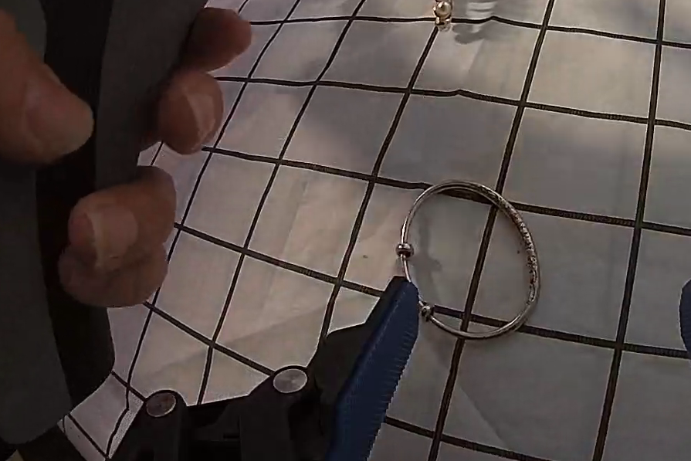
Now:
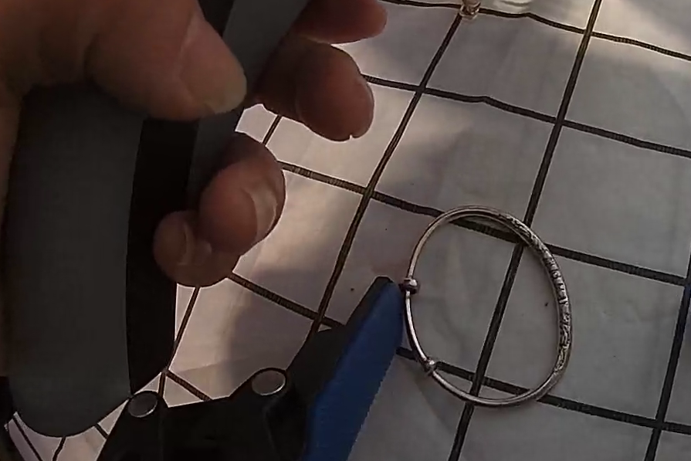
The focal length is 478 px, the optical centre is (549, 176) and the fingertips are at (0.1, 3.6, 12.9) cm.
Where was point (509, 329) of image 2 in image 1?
[488, 273]
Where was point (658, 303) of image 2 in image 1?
[612, 243]
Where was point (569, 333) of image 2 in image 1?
[537, 272]
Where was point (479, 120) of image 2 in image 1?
[456, 110]
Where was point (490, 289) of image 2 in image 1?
[472, 243]
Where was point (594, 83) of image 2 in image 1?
[551, 68]
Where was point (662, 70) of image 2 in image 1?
[609, 51]
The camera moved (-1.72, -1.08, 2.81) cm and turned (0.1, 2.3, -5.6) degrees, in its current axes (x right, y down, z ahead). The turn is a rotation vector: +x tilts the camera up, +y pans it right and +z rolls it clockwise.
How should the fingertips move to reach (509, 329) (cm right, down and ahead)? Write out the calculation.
Same point in image 1: (488, 273)
Lens distortion: small
Corrected for the turn = (488, 273) rotated by (-0.1, -2.3, 5.6) degrees = (459, 267)
Shift in y = 267 - 329 = -62 px
Pixels from centre = 267 - 176 = 91 px
Depth = (focal length · move down - pixels from centre · move ahead) / shift = (478 · (-1.08) - 91 · 2.81) / (-62) = (-516.24 - 255.71) / (-62) = -771.95 / (-62) = 12.5 cm
Right of the camera ≈ -1.1 cm
Down from the camera ≈ 4.2 cm
Offset = (right, down, depth) - fingertips = (-1.1, 4.2, 12.5) - (0.1, 3.6, 12.9) = (-1.2, 0.6, -0.4) cm
Between the fingers? yes
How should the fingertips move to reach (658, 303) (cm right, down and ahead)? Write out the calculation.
Same point in image 1: (612, 243)
Lens distortion: small
Corrected for the turn = (612, 243) rotated by (-0.1, -2.3, 5.6) degrees = (586, 248)
Shift in x = 586 - 658 = -72 px
Pixels from centre = 586 - 549 = 37 px
Depth = (focal length · move right - pixels from centre · move ahead) / shift = (478 · (-1.72) - 37 · 2.81) / (-72) = (-822.16 - 103.97) / (-72) = -926.13 / (-72) = 12.9 cm
Right of the camera ≈ 3.1 cm
Down from the camera ≈ 3.6 cm
Offset = (right, down, depth) - fingertips = (3.1, 3.6, 12.9) - (0.1, 3.6, 12.9) = (3.0, 0.0, 0.0) cm
Between the fingers? maybe
